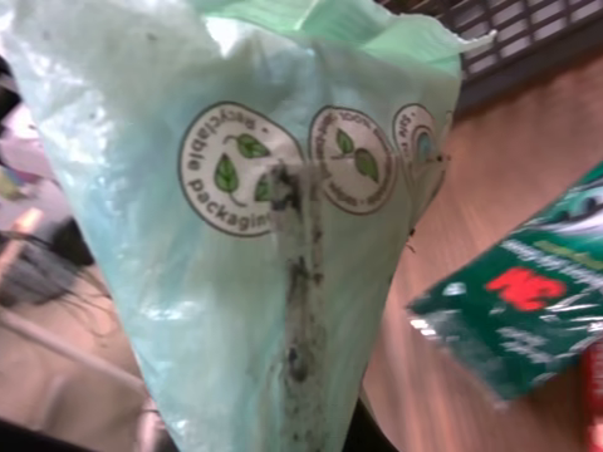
<question>Find which of the surface at <599, 269> and the surface at <587, 87> lies farther from the camera.</question>
<answer>the surface at <587, 87></answer>
<question>Find which of the surface at <510, 374> and the surface at <6, 121> lies farther from the camera.</question>
<answer>the surface at <6, 121></answer>
<question>Find which of the surface at <401, 418> and the surface at <501, 119> lies farther from the camera.</question>
<answer>the surface at <501, 119></answer>
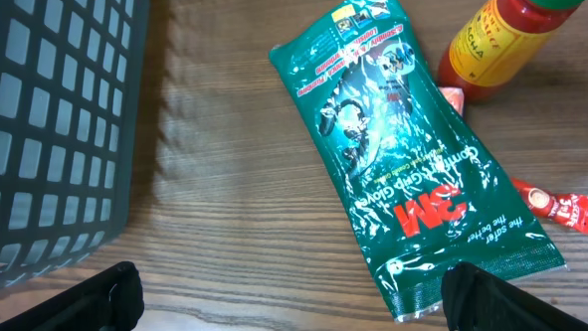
<question>Find which of the surface at <74, 133> and the surface at <4, 110> lies farther from the camera.</question>
<answer>the surface at <74, 133></answer>
<question>Find which of the surface at <369, 2> and the surface at <167, 204> lies farther from the camera.</question>
<answer>the surface at <167, 204></answer>
<question>Find which of the surface at <128, 265> and the surface at <422, 77> lies farther from the camera.</question>
<answer>the surface at <422, 77></answer>
